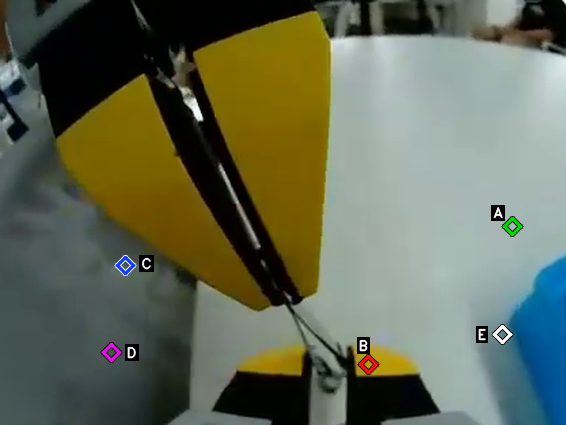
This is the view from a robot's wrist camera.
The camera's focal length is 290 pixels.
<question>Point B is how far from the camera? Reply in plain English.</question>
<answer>That's 8.6 cm.</answer>
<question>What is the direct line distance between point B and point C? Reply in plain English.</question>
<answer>22.9 cm</answer>
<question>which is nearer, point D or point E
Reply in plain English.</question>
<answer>Point E is closer.</answer>
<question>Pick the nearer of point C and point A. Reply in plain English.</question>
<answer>Point A, by the look of it.</answer>
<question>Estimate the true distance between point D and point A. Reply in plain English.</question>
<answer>My estimate is 33.5 cm.</answer>
